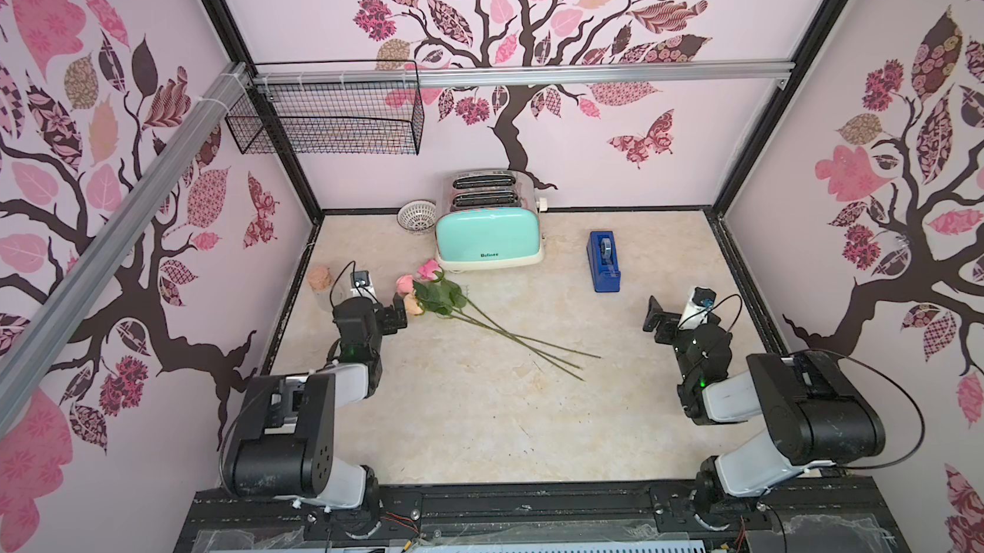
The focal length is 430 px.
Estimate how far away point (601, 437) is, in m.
0.84
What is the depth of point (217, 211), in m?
0.85
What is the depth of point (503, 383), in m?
0.91
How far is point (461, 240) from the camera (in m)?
1.04
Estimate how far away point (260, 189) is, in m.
1.00
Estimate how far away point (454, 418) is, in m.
0.87
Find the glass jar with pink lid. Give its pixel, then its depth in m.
(319, 275), 0.952 m
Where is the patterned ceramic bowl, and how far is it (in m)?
(416, 215), 1.193 m
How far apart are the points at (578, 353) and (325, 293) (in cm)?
59.0
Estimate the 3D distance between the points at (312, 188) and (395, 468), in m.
0.78
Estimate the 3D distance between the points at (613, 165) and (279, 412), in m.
0.98
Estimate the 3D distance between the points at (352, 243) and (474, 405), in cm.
56.2
